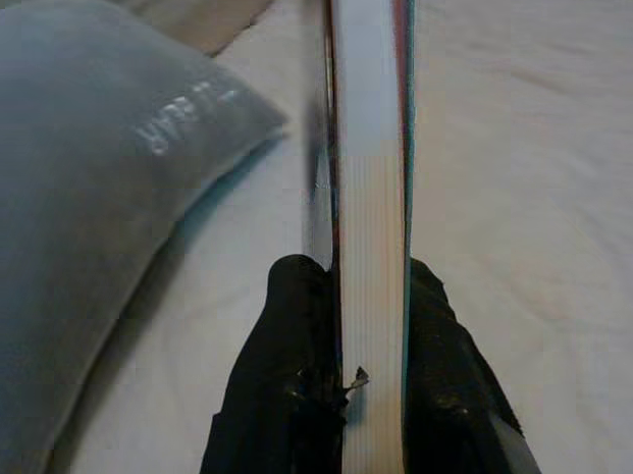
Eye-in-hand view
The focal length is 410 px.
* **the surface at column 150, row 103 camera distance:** 33.0cm
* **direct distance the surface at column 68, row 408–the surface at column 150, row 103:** 22.6cm
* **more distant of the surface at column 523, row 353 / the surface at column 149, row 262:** The surface at column 149, row 262
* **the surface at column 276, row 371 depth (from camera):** 6.0cm
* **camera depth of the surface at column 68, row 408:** 25.2cm
